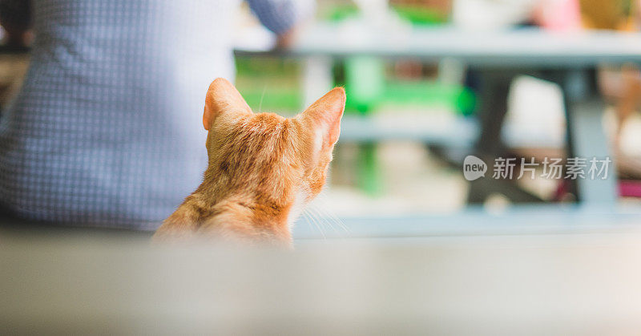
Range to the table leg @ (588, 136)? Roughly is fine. 160 cm.
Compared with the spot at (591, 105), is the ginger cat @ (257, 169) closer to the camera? Yes.
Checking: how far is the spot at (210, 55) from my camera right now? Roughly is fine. 50 cm.
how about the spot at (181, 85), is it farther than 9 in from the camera Yes.
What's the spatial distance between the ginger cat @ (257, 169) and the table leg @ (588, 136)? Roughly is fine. 141 cm.
